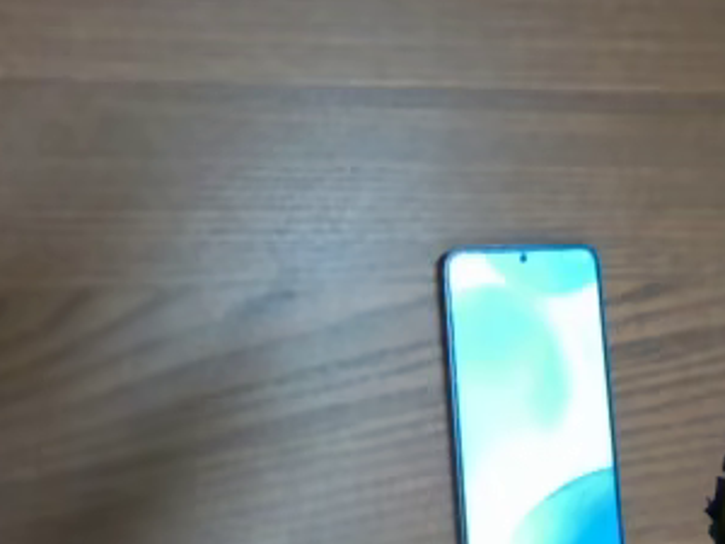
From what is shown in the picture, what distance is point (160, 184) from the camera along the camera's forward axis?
1.089ft

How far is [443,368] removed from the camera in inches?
13.97

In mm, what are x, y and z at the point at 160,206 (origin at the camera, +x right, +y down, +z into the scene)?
(-86, -28, 331)

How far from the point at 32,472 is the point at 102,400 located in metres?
0.04

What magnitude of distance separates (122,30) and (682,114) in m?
0.27

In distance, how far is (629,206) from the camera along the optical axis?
14.98 inches

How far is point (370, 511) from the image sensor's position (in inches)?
13.53

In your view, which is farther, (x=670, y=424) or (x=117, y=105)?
(x=670, y=424)

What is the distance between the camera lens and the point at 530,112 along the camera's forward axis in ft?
1.22

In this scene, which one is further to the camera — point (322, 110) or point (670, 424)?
point (670, 424)

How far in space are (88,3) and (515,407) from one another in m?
0.26

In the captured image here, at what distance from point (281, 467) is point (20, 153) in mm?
170

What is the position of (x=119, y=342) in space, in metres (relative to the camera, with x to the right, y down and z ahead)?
(-0.100, 0.028, 0.325)

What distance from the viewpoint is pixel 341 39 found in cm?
35.4

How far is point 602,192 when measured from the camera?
1.240ft

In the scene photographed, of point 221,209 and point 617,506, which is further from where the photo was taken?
point 617,506

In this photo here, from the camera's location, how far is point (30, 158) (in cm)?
32.1

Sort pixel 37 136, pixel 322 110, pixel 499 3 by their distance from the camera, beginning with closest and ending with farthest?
pixel 37 136, pixel 322 110, pixel 499 3

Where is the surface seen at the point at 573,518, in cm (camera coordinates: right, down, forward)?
(9.3, 10.8, 35.5)

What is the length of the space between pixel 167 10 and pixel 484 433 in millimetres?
231

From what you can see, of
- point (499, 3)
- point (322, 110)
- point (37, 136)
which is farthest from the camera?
point (499, 3)

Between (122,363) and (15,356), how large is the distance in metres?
0.04

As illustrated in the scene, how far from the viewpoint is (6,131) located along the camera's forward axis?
319mm
